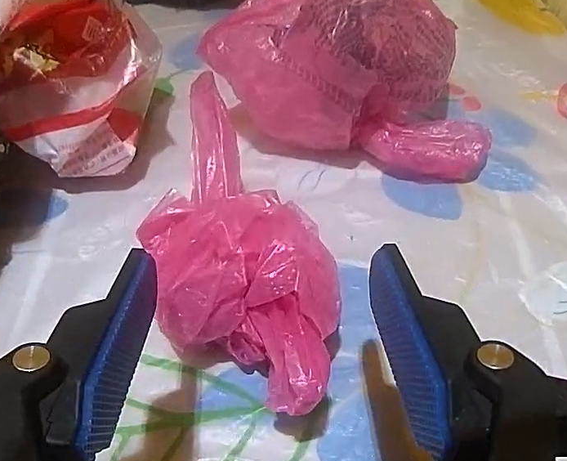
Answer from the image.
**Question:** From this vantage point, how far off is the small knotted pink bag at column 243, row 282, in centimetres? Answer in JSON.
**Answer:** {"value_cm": 14.0}

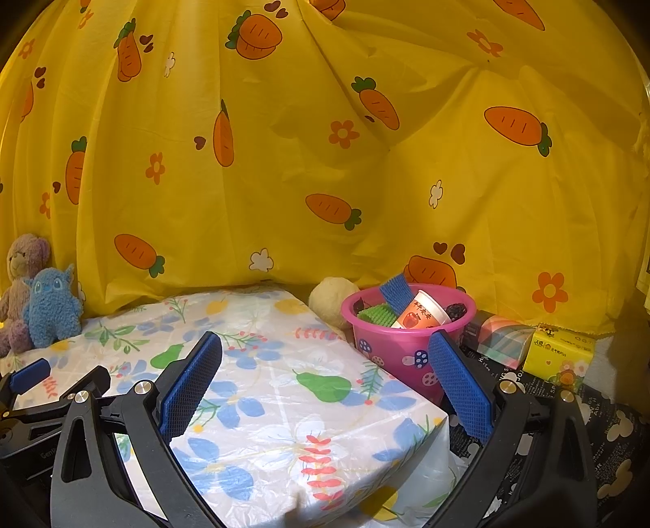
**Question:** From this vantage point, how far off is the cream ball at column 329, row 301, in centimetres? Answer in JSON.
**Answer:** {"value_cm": 61.4}

